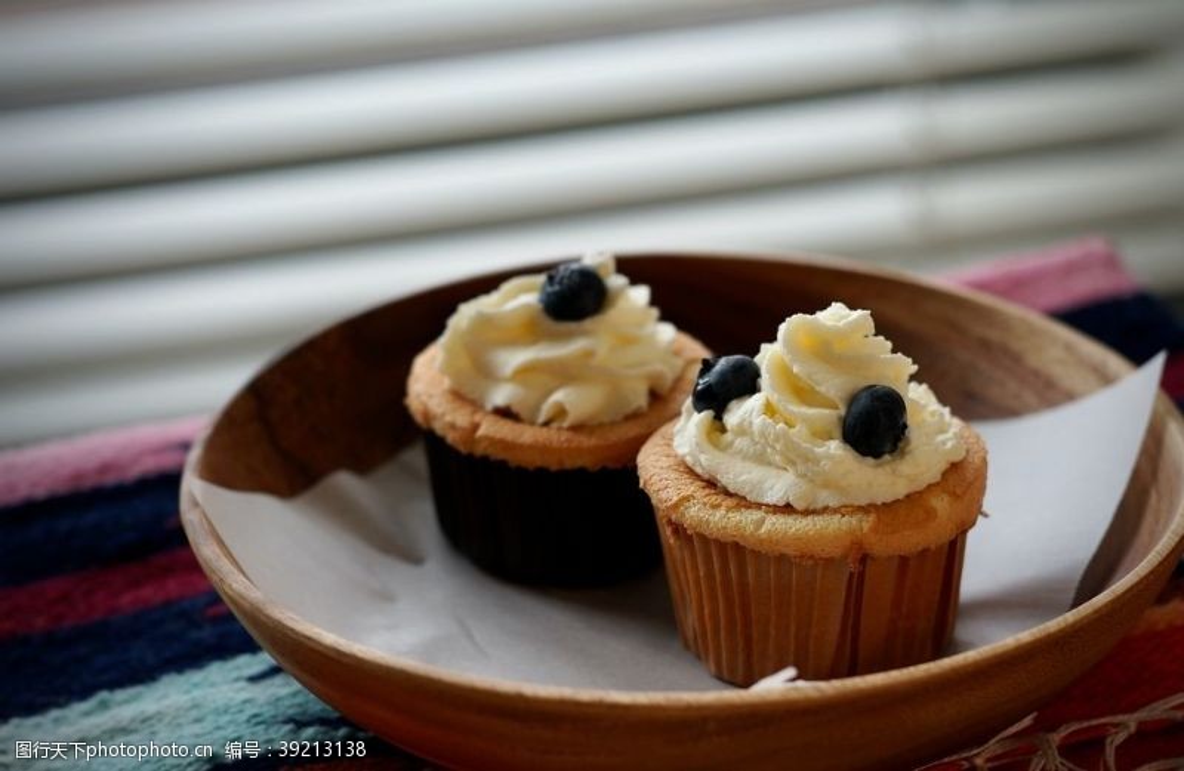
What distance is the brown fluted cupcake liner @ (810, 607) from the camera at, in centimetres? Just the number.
40.8
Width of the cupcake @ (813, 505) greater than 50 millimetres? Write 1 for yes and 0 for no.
1
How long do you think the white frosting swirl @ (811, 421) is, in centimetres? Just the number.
5.6
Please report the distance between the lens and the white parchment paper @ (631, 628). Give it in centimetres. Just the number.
44.2
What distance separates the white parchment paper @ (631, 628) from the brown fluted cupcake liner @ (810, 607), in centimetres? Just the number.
5.0
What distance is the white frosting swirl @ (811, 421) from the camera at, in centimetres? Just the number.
40.5
